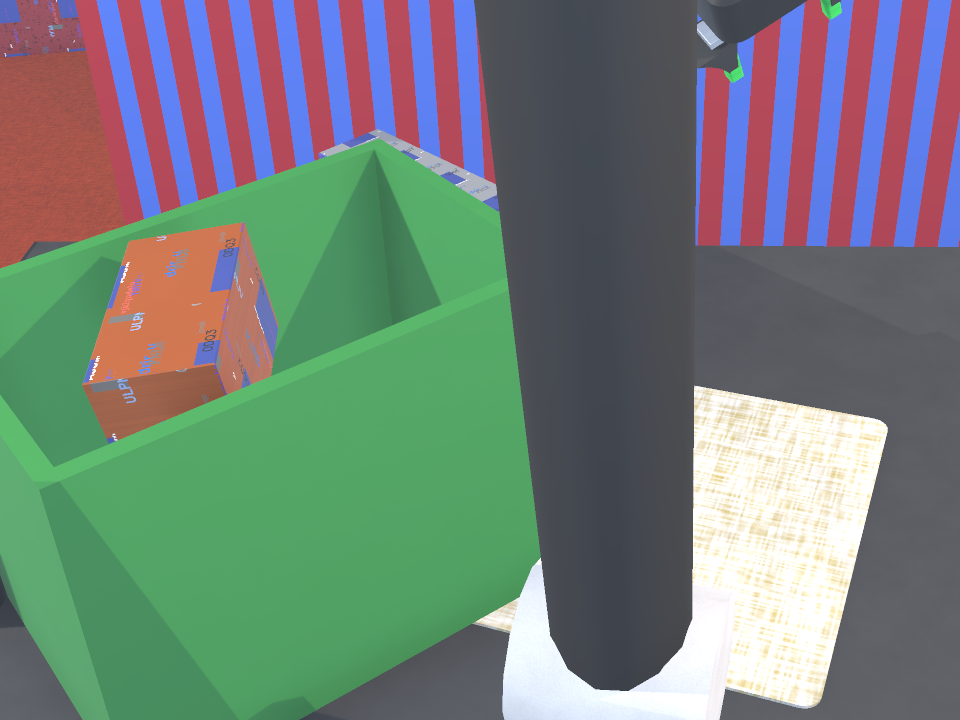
The camera's distance to the box at (x=180, y=329) comes out to twenty-seven inches.
The camera is separated from the surface at (x=460, y=74) by fifty-three inches.
The distance from the camera to the surface at (x=733, y=98) is fifty-two inches.
The depth of the surface at (x=56, y=634) is twenty-eight inches.
By my estimate, the surface at (x=574, y=703) is twenty-three inches from the camera.
A straight line from the surface at (x=574, y=703) to the box at (x=180, y=329) would be eleven inches long.
